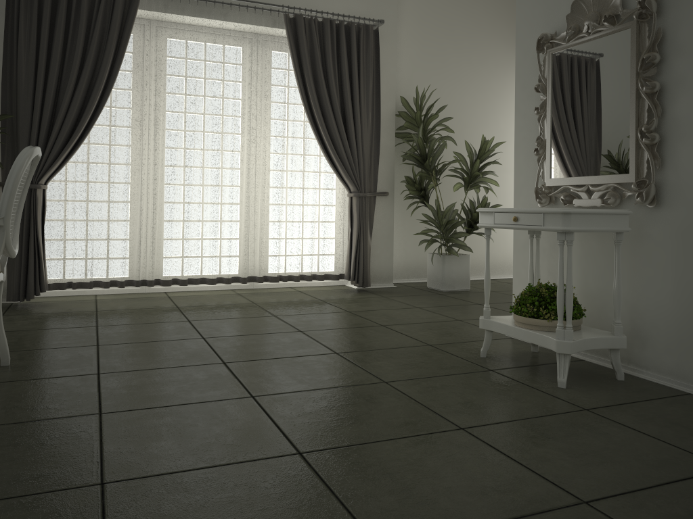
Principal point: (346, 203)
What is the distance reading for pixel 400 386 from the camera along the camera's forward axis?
2.66 m

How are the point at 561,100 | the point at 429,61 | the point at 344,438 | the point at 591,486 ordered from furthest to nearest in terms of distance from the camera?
the point at 429,61
the point at 561,100
the point at 344,438
the point at 591,486

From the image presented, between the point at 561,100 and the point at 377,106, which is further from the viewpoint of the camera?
the point at 377,106

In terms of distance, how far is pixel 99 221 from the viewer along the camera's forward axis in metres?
5.05

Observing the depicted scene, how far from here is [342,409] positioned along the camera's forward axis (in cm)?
234

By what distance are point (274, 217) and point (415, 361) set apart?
2755mm

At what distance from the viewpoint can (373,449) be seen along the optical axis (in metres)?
1.95

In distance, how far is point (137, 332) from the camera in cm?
371

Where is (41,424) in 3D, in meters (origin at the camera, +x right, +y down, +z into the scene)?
(-1.09, 0.79, 2.13)

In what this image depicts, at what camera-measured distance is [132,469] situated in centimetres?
178

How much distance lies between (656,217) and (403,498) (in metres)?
1.93

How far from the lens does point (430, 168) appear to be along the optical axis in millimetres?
5912

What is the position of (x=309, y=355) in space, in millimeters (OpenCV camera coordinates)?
(-197, 817, 3192)

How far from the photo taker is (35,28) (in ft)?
15.3

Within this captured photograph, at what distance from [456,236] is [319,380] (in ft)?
10.8

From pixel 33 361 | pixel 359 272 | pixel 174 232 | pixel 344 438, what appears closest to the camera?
pixel 344 438

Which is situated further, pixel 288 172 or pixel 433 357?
pixel 288 172

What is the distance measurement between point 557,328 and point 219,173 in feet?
11.4

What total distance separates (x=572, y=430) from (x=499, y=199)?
16.6 feet

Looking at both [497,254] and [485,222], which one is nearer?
[485,222]

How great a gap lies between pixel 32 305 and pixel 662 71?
4565mm

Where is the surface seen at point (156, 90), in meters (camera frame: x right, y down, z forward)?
(-1.64, -0.97, 5.16)

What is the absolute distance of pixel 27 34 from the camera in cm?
466
